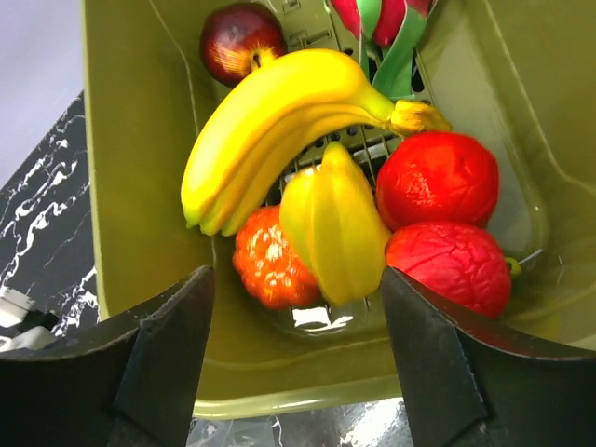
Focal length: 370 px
Pushing the dark red apple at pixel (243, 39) over toward the red fruit at pixel (452, 256): left or right, camera view? right
Rejecting the object shown lower in the frame, which of the dark red apple or the red fruit at pixel (452, 256) would be chosen? the dark red apple
Does nudging the banana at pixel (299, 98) on its left side, as the camera sees it, move it farther or closer, relative to the red fruit at pixel (452, 256)? closer
Annotating this image, I draw a line starting at the dark red apple and ending at the gripper. Does it head right or left? right
